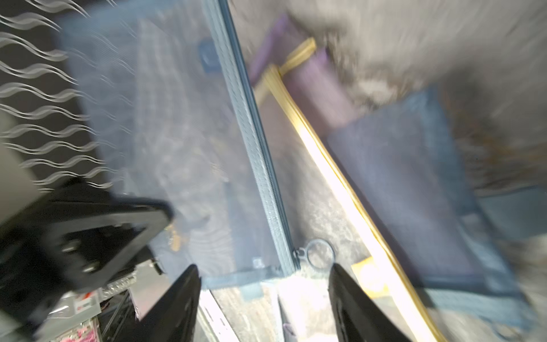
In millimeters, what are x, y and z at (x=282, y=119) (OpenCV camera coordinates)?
(17, -47, 200)

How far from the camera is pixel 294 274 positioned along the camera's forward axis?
8.29 inches

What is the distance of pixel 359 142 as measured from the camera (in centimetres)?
15.4

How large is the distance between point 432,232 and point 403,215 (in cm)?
1.8

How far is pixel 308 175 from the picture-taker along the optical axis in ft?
0.61

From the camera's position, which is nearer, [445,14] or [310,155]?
[445,14]

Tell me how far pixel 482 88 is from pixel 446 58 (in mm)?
25

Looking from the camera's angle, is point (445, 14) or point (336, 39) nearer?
point (445, 14)

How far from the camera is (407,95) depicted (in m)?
0.13

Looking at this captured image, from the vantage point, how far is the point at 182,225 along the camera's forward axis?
0.565 feet

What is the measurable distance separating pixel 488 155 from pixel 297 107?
0.13m

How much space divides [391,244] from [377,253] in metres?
0.02

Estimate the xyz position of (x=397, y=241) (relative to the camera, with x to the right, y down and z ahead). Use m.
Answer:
(0.100, 0.052, 0.145)

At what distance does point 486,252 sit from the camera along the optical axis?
0.12 meters

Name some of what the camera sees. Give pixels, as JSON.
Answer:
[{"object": "zipper ring", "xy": [320, 254]}]

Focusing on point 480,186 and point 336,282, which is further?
point 480,186

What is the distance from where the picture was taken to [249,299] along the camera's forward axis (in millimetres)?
267

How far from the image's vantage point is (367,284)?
0.16 meters
